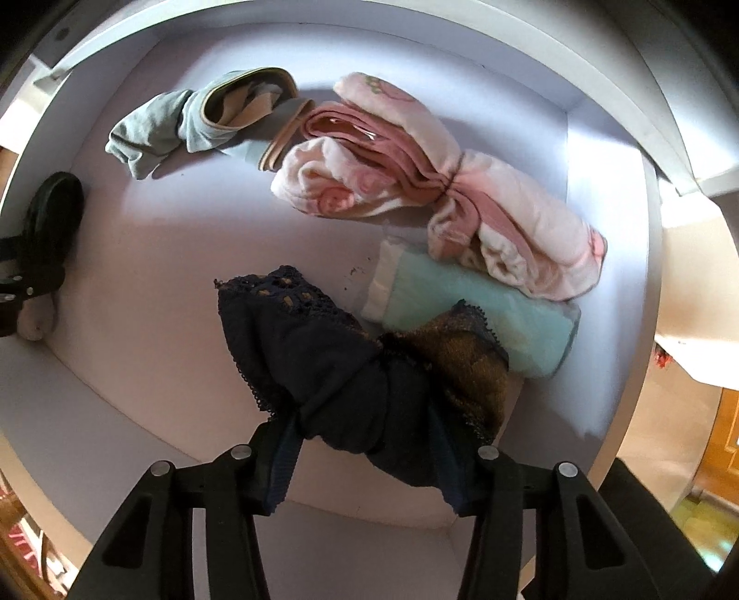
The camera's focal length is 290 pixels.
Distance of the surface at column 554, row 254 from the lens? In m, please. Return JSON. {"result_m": 0.145}
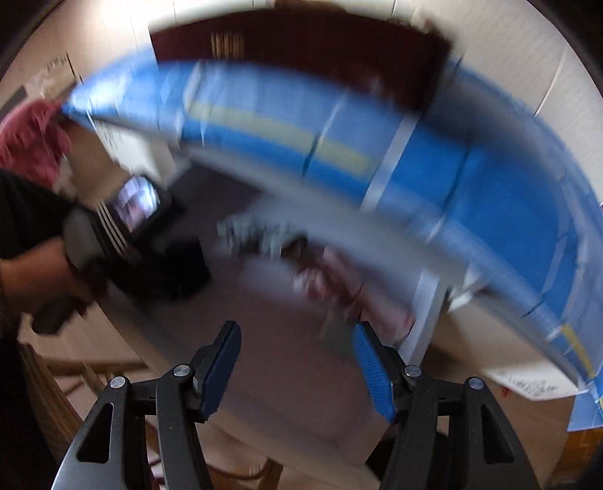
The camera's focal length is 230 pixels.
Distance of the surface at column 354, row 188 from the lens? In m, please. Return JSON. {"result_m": 0.139}
